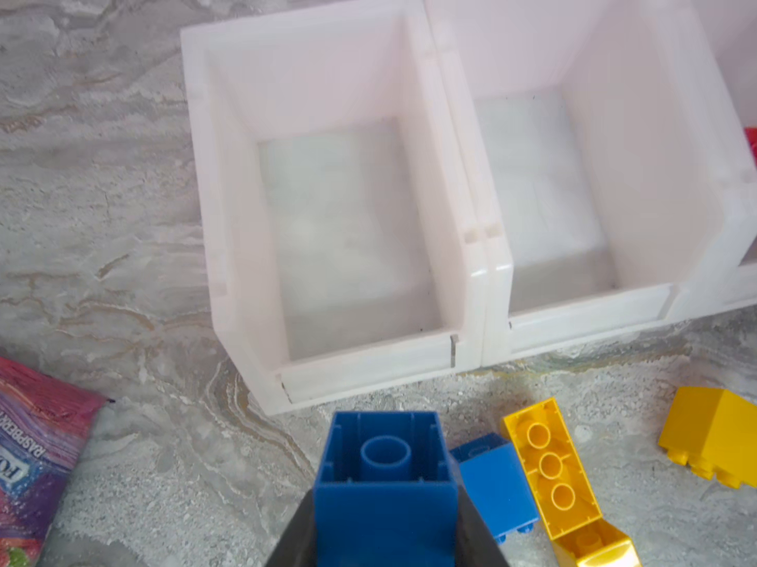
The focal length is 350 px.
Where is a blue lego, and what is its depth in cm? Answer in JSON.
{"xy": [386, 484], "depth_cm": 7.9}
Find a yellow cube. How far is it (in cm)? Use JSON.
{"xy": [718, 434], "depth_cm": 18.9}
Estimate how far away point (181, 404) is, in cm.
21.7
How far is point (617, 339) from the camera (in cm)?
22.8
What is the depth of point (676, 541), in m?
0.209
